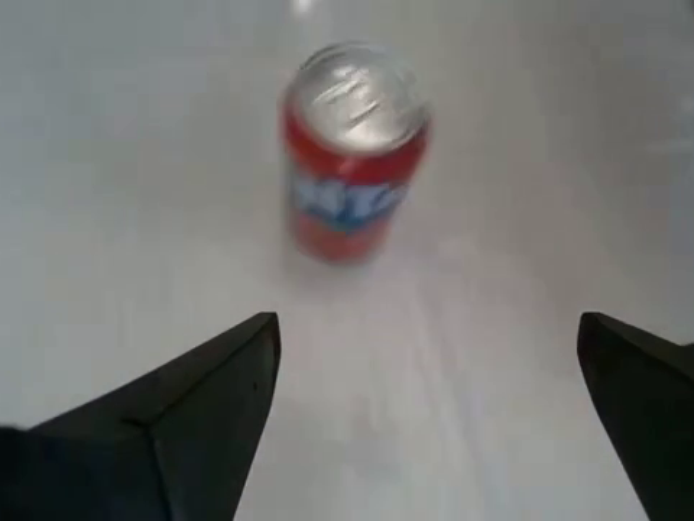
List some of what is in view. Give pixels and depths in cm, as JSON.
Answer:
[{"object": "can", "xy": [350, 149], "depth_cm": 18.5}]

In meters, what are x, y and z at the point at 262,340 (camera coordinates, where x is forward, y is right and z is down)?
(0.096, -0.017, 0.016)

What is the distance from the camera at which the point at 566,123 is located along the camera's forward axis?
1.138 ft

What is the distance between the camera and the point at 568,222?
0.32 metres

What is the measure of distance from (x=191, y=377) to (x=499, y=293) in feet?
0.83

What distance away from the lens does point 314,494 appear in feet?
0.83

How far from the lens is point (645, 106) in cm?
36.1

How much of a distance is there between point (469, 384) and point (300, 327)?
0.11 meters

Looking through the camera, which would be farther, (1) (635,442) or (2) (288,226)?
(2) (288,226)

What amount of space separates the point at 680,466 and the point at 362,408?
8.20 inches

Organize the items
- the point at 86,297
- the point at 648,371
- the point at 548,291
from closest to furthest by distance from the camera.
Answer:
the point at 648,371 < the point at 86,297 < the point at 548,291

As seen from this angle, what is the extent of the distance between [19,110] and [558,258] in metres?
0.36

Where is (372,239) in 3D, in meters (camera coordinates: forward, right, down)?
(0.260, 0.015, -0.011)

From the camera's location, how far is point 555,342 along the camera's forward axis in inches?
11.45

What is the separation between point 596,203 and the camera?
0.33 meters

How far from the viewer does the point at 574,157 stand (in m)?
0.34

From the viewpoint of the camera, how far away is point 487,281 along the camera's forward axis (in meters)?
0.30

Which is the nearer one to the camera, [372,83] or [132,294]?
[372,83]
